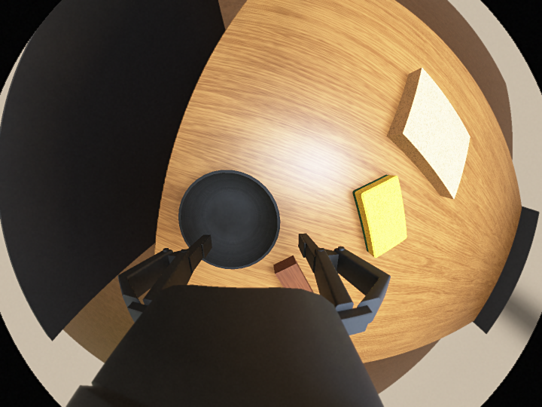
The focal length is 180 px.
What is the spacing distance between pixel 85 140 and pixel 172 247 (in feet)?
0.866

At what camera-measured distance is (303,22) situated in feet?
0.557

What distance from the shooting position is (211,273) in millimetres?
238

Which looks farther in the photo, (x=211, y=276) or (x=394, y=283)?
(x=394, y=283)

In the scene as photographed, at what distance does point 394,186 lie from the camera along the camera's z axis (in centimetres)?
20.2

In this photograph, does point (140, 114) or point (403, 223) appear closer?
point (403, 223)

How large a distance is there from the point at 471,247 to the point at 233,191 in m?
0.665

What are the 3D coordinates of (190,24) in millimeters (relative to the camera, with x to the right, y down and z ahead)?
(-224, -495, 290)

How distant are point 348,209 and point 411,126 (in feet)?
0.488

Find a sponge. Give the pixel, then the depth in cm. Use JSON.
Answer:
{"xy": [381, 214], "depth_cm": 20.9}

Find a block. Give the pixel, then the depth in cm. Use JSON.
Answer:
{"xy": [291, 274], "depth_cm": 22.0}

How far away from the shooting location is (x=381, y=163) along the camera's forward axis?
221mm

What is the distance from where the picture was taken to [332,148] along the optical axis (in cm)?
21.3

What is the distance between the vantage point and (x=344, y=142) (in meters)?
0.212

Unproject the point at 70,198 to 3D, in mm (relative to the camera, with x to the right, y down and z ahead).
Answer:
(-367, -9, 185)

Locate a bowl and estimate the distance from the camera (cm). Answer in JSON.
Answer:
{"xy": [230, 218], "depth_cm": 21.9}

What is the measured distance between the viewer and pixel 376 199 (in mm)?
204

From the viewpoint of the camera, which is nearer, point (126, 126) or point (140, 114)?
point (126, 126)

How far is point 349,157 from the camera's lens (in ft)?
0.711

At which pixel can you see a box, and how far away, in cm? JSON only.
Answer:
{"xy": [430, 133], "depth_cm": 17.9}

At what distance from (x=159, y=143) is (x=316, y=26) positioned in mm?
517
